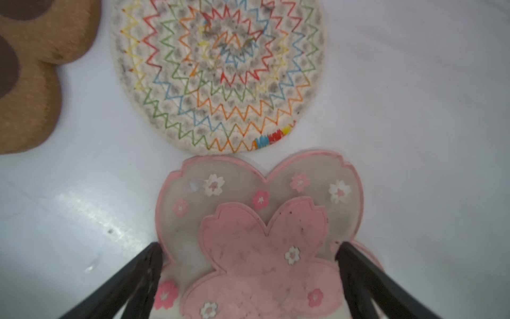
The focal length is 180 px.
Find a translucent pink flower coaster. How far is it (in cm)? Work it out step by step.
Pixel: (252, 231)
Opposite edges: (158, 234), (355, 234)
Size in the image = 355 - 158 = 197 px
Real size ≈ 11.7 cm
Depth = focal length × real size / size in the image = 180 × 11.7 / 197 = 10.7 cm
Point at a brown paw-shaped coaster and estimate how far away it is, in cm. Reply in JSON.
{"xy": [48, 30], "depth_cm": 7.7}
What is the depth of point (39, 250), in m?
0.09
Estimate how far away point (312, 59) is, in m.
0.10
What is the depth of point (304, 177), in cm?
10.6
